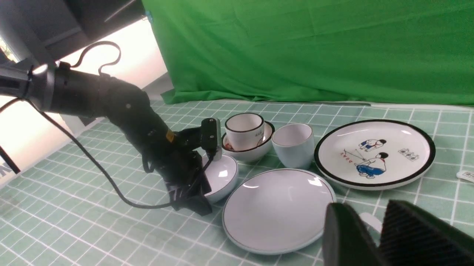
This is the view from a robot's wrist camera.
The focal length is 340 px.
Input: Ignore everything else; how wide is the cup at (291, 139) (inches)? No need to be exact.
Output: roughly 3 in
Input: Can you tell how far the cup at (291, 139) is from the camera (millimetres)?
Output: roughly 620 mm
